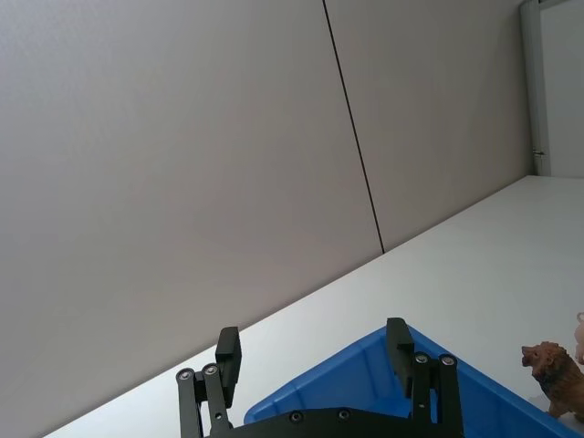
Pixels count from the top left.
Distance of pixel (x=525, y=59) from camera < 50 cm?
no
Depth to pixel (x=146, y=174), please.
45 cm
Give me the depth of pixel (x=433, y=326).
43 cm
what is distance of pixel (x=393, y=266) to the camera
59 cm
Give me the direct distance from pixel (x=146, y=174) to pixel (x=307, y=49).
29 cm
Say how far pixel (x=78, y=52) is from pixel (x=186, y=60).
12 cm
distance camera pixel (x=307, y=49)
53 cm
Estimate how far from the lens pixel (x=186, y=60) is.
46 cm
